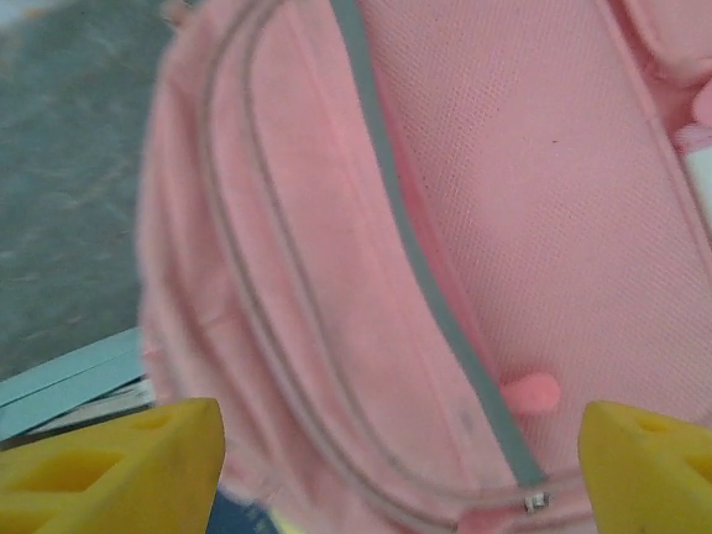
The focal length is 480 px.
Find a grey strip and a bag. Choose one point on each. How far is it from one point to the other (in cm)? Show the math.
Grey strip: at (528, 474), depth ≈ 17.9 cm
Bag: at (424, 237), depth ≈ 18.6 cm
Gap across the image ≈ 9.6 cm
Depth gap = 18.6 - 17.9 = 0.7 cm
Total distance = √(gap across the image² + depth gap²) = √(9.6² + 0.7²) = 9.6 cm
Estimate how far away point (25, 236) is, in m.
0.306
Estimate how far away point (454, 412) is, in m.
0.180
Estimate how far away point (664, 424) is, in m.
0.079
